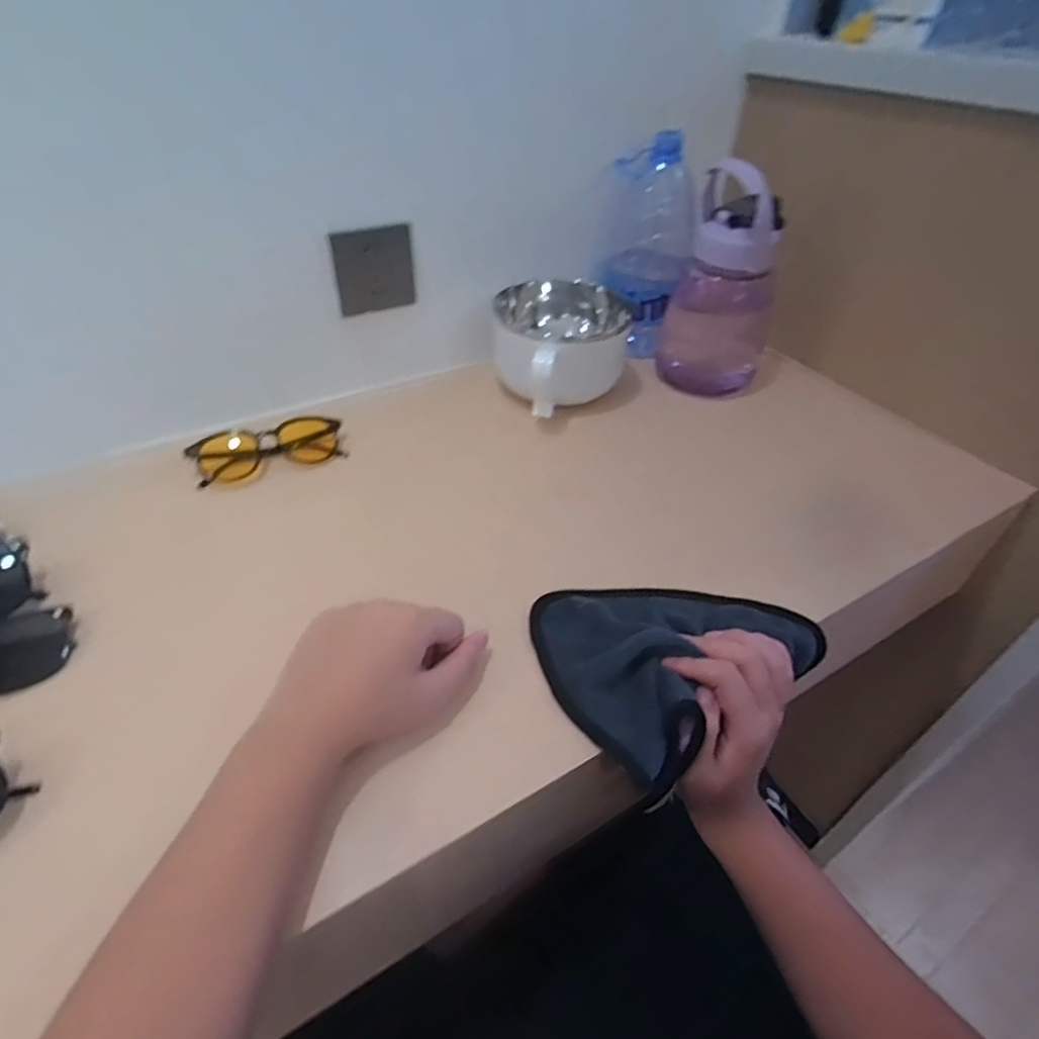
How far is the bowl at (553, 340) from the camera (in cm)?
66.9
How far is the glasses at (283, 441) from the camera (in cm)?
58.3
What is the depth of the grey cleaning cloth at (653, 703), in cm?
45.1
